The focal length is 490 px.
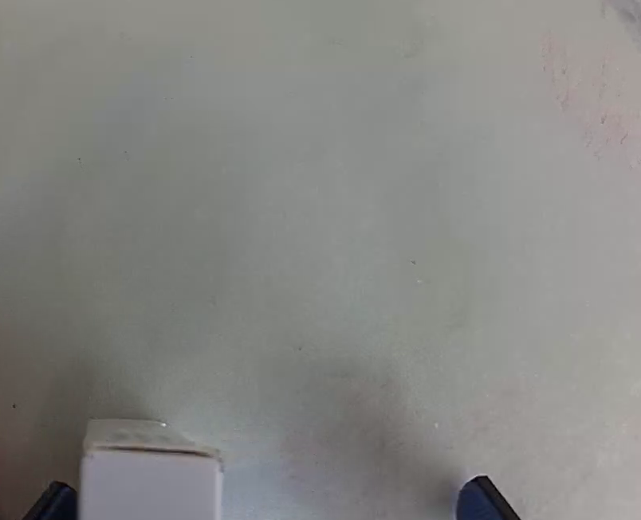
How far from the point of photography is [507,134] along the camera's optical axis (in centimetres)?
14.0

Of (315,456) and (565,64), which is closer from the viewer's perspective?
(315,456)

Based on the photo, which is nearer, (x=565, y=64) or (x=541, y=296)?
(x=541, y=296)

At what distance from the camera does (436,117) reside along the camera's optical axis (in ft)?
0.461

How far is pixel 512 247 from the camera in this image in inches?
5.08

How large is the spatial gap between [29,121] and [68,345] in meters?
0.081

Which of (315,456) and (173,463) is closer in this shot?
(173,463)

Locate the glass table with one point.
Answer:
[352, 162]

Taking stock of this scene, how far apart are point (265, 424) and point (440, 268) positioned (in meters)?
0.060

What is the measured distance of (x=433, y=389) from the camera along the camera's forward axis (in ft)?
0.387

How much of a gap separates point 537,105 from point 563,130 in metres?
0.011

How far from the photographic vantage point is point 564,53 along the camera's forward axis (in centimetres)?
15.1

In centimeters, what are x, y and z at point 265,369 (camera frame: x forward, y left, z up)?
(11.9, 1.3, -2.7)

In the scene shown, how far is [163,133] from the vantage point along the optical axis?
0.454 feet

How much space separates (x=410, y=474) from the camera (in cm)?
11.2

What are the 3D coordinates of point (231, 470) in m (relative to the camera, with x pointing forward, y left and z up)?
(0.112, 0.022, -0.052)

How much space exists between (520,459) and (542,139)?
0.310ft

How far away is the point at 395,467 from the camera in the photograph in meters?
0.112
